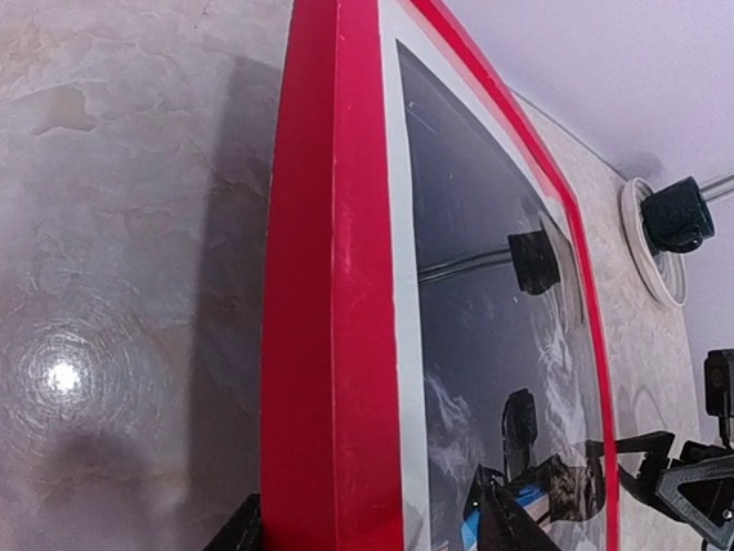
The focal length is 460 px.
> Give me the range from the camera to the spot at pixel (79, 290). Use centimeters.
That's 15.2 centimeters.
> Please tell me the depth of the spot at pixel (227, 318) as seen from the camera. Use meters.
Depth: 0.186 meters.
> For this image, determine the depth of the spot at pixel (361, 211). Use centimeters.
Looks like 10.3 centimeters.
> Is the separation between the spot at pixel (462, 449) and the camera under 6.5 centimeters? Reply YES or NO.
NO.
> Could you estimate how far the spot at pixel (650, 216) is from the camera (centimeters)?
Its depth is about 53.0 centimeters.
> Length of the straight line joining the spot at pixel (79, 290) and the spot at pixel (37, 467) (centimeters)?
roughly 6.9 centimeters
